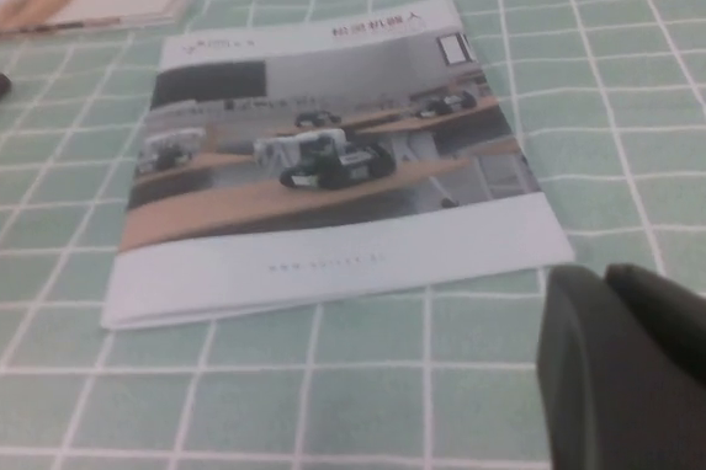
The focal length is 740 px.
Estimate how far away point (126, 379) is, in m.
0.319
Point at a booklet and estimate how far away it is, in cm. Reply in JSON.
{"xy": [338, 159], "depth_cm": 40.6}
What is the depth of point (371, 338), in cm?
31.0
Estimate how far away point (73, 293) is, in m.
0.370
